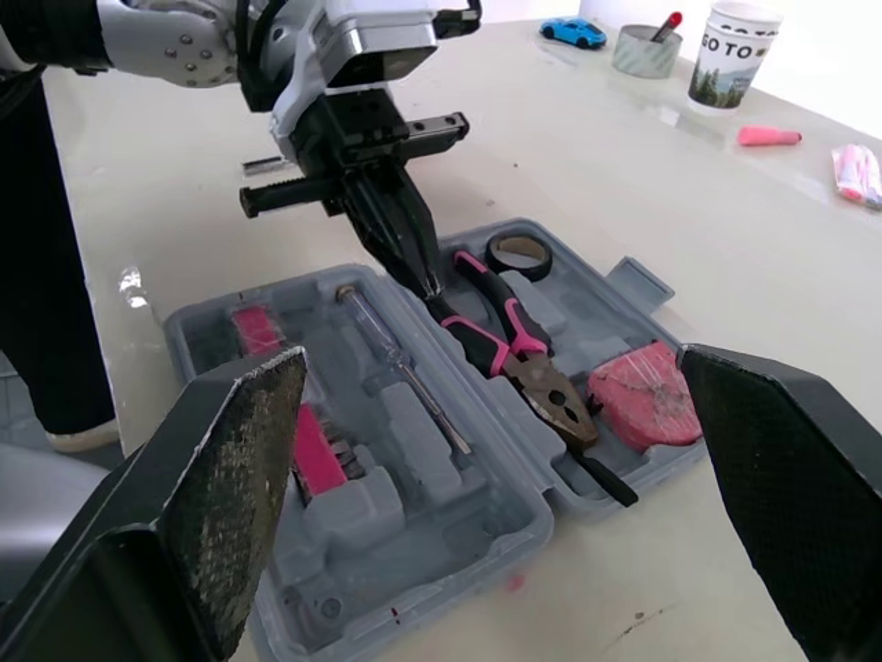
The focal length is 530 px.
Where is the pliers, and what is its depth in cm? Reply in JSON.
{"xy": [521, 359], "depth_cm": 29.2}
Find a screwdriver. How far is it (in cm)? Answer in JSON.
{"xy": [381, 337], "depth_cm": 29.8}
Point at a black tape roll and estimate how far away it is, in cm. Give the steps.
Location: (503, 247)
Edges: (486, 247), (552, 263)
Span in the image = √((552 − 486)² + (263 − 247)²) = 68 px
Physical span ≈ 4.5 cm
Distance = focal length × physical span / span in the image = 530 × 4.5 / 68 = 35.1 cm
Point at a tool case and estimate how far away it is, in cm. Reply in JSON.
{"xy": [390, 548], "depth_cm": 22.1}
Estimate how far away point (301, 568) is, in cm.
21.0
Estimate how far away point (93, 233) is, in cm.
37.7
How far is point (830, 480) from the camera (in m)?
0.06
